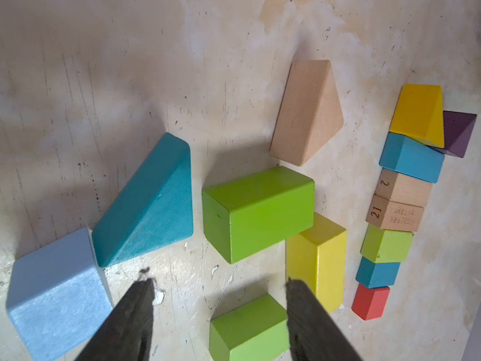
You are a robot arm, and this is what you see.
The straight-line distance between the gripper tips and the light green block at pixel (258, 209) is 0.059 m.
The yellow rectangular wooden block at pixel (317, 248) lies to the gripper's right.
The approach depth from the fingertips to the yellow rectangular wooden block at pixel (317, 248) is about 0.071 m.
